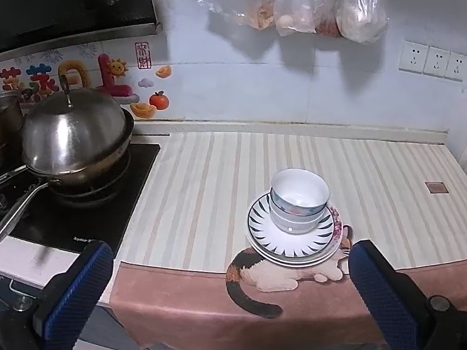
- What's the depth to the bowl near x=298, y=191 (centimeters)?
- roughly 60.2 cm
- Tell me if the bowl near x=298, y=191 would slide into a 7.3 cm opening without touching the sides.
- no
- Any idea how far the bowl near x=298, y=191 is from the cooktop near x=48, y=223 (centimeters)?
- roughly 62.4 cm
